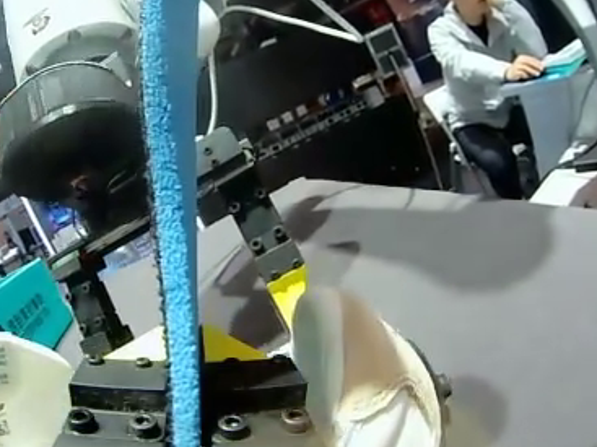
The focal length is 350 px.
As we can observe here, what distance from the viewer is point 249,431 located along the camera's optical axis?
6.6 centimetres

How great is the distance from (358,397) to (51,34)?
22.9 cm

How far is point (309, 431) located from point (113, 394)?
0.046 m

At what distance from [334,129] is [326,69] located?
1.531ft

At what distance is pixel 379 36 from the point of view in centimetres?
196.4

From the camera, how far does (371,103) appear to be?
8.224 ft

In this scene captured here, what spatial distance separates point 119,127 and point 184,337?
3.80 inches

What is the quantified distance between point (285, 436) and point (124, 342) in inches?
5.27

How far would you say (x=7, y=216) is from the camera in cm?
440.3

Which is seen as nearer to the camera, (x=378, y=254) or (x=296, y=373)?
(x=296, y=373)

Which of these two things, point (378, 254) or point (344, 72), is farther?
point (344, 72)

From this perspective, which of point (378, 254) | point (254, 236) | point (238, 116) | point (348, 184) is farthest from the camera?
point (238, 116)

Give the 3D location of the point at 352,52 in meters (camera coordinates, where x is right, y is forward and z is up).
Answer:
(0.484, 2.439, 1.292)

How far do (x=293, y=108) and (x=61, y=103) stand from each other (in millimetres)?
2417

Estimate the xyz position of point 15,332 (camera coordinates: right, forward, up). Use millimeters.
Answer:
(-382, 345, -167)

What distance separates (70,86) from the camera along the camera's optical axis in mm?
100

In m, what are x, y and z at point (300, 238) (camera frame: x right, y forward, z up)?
(0.003, 0.525, -0.022)

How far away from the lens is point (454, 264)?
0.285 meters

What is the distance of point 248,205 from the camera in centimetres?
16.1

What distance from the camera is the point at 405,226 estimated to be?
39.9 centimetres

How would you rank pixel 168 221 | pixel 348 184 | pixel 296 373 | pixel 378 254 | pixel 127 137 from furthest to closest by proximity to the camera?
1. pixel 348 184
2. pixel 378 254
3. pixel 127 137
4. pixel 296 373
5. pixel 168 221

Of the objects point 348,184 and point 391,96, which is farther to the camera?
point 391,96

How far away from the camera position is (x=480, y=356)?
182 millimetres
